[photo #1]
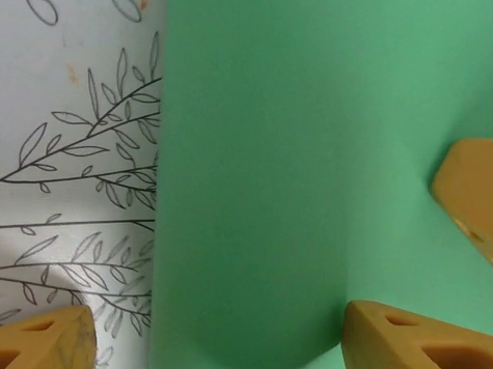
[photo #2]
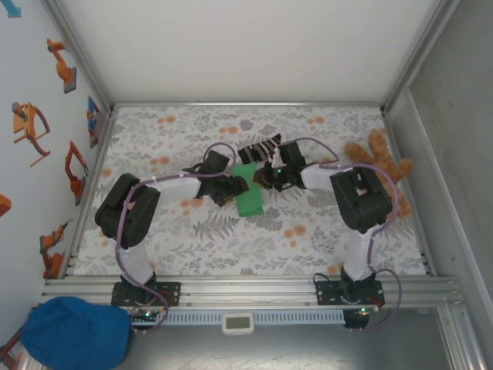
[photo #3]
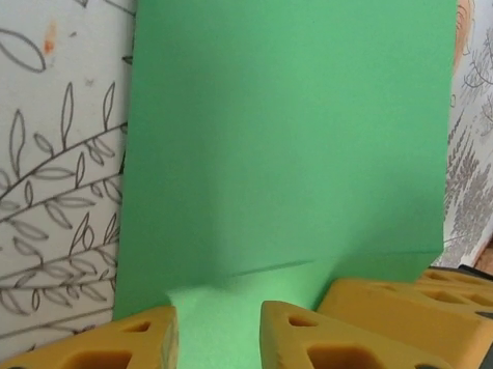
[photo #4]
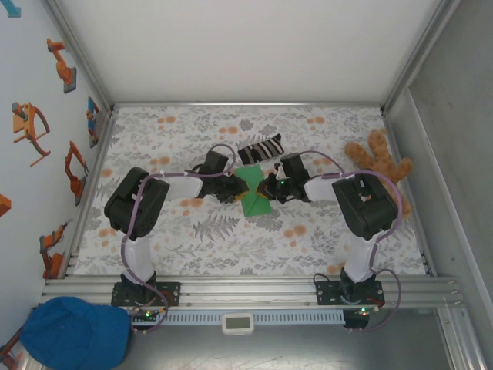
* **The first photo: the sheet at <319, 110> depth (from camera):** 9.1 centimeters
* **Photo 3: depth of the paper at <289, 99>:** 8.9 centimeters
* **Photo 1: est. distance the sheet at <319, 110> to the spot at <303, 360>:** 6.4 centimeters
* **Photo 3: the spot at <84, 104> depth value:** 5.9 centimeters
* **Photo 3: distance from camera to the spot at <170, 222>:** 7.9 centimeters
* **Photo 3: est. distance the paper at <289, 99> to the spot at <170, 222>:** 3.7 centimeters
